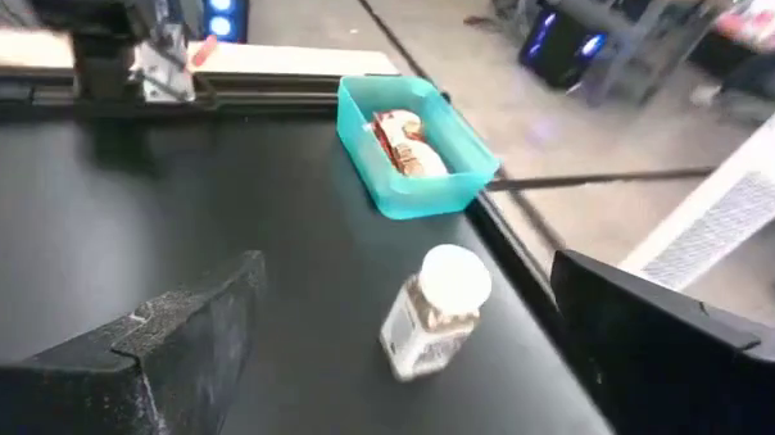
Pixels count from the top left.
the white-capped spice bottle at (439, 313) vertical alignment error from the gripper axis, hand camera ... 0.098 m down
fingertips to the teal bin at (412, 146) along approach axis ... 0.382 m
end effector approach offset of the white-capped spice bottle at (439, 313) ... 0.118 m
required lateral move for the white-capped spice bottle at (439, 313) ... Right
